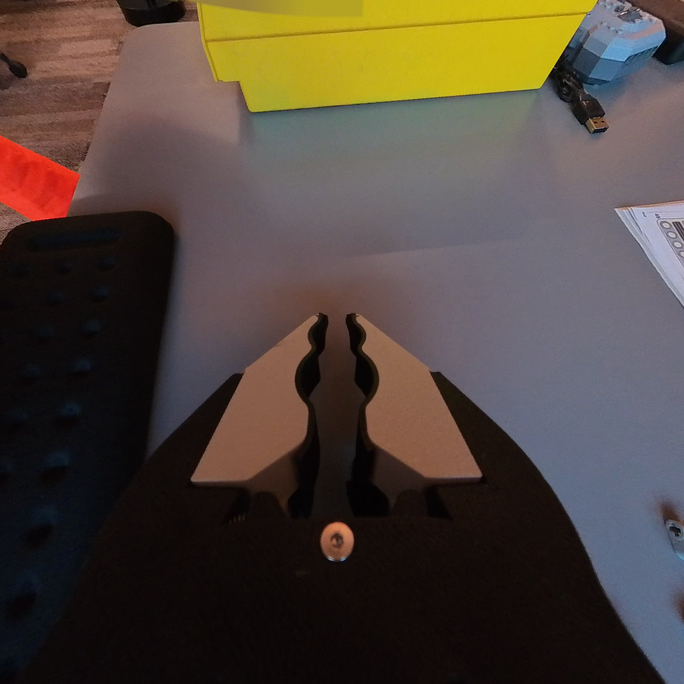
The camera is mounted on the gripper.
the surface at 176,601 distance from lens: 4.3 centimeters
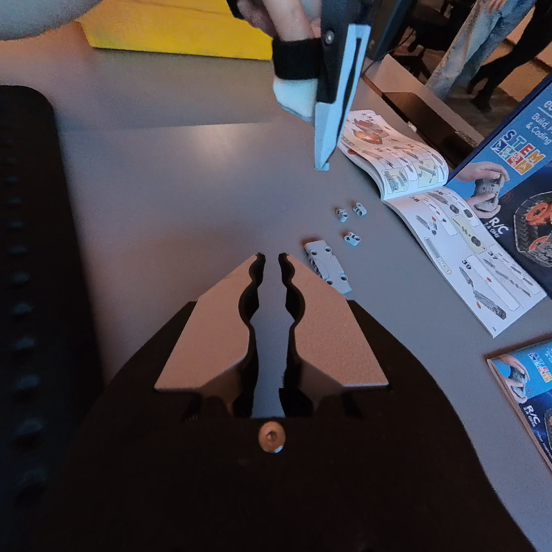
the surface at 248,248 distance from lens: 21.3 centimeters
